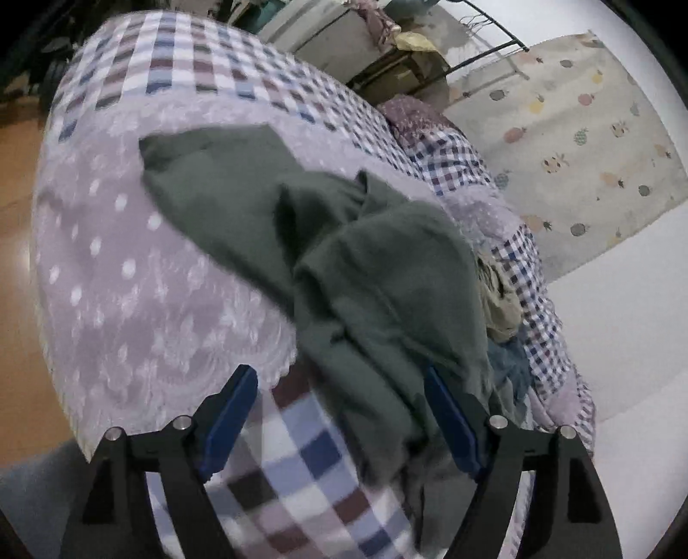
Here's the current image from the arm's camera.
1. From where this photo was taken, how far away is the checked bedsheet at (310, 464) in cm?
About 13.2 cm
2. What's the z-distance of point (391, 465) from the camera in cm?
About 14.5 cm
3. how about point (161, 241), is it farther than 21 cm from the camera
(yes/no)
No
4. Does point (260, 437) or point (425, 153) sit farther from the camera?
Point (425, 153)
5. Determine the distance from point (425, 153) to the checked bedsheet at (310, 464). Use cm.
About 88.6 cm
